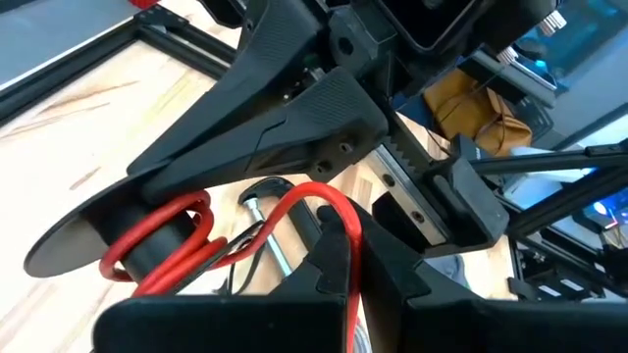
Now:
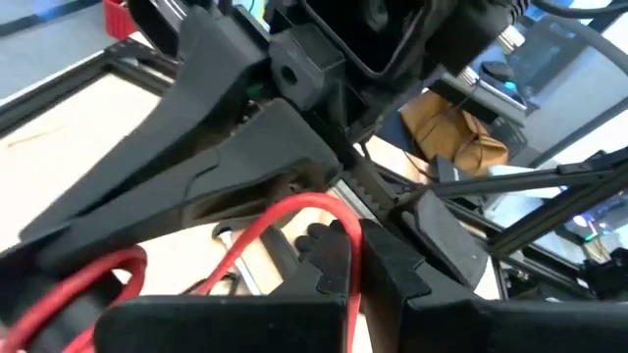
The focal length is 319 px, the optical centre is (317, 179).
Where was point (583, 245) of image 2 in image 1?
[601, 233]
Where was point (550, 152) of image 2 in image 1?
[575, 137]
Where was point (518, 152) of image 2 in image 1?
[542, 135]
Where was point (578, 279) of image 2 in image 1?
[595, 264]
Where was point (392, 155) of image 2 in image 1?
[417, 130]
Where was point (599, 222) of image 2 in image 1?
[620, 211]
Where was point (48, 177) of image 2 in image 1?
[88, 139]
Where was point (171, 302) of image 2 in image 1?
on the gripper
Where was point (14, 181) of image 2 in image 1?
[58, 141]
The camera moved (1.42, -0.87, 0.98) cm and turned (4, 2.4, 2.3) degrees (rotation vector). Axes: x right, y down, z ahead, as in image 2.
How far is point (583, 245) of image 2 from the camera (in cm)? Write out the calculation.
Same point in image 1: (601, 233)
Lens distortion: small
With the camera's turn undone = (601, 233) rotated by (-4, -2.4, -2.3) degrees = (584, 243)
Disparity in y = 243 - 245 = -2 px, too small to triangulate
Estimated depth: about 253.1 cm
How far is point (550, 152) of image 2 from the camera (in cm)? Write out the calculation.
Same point in image 1: (575, 137)
Lens distortion: small
With the camera's turn undone = (575, 137) rotated by (-4, -2.4, -2.3) degrees = (550, 151)
Disparity in y = 151 - 152 = -1 px, too small to triangulate
Estimated depth: about 103.1 cm
